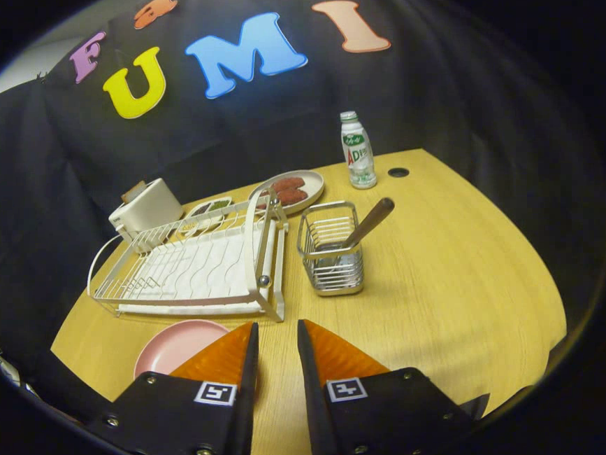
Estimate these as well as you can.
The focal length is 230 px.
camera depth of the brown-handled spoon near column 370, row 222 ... 0.199 meters
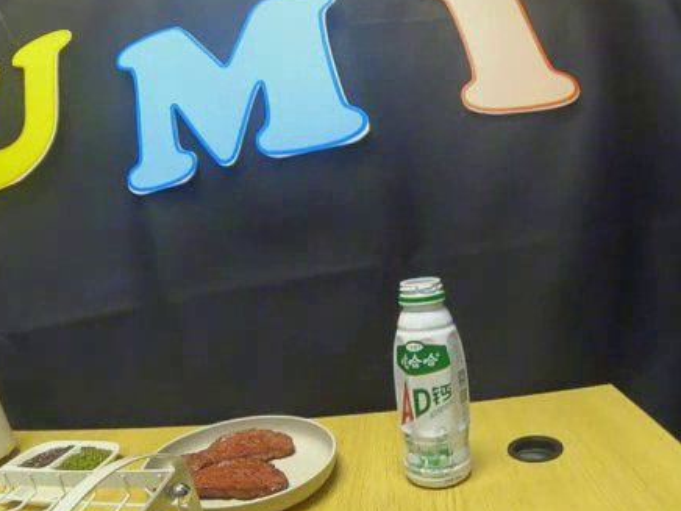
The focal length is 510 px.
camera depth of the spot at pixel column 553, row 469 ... 0.390 meters
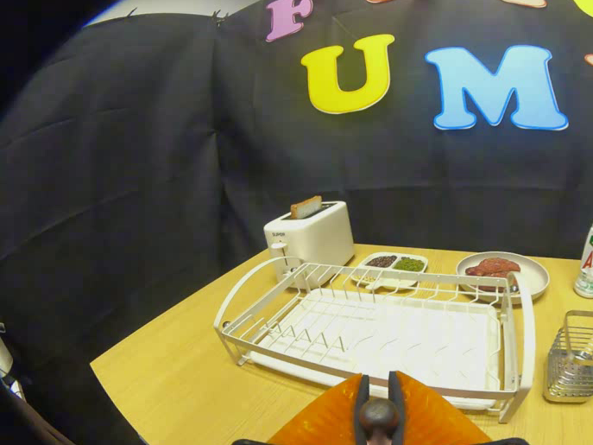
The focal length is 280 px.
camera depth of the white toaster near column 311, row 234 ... 0.584 meters
